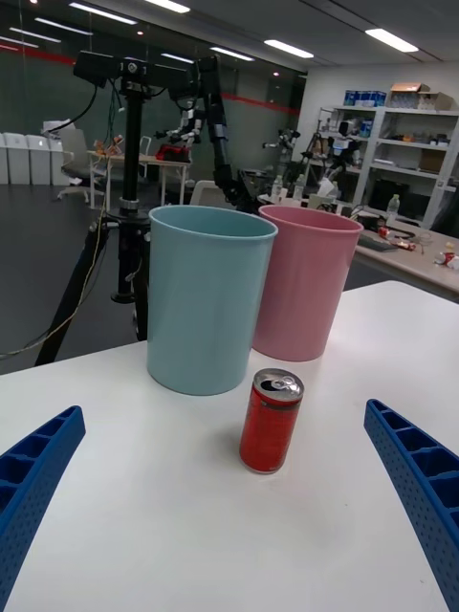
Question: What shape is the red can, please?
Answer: The red can is cylindrical.

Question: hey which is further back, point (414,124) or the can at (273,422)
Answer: point (414,124)

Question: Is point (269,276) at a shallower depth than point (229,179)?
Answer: yes

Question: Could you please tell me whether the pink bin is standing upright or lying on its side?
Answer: The pink bin is standing upright.

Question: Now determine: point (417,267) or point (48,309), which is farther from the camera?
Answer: point (48,309)

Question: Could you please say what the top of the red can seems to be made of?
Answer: Shiny metal

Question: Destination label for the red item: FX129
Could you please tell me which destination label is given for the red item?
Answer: The destination label for the red item is FX129.

